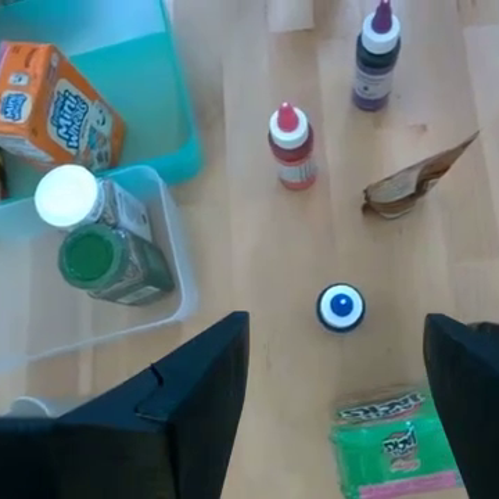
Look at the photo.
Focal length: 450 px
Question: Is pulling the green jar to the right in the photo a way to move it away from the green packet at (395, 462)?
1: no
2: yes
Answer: 1

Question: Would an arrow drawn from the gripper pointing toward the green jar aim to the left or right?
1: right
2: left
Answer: 2

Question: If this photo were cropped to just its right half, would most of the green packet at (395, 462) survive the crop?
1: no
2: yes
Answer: 2

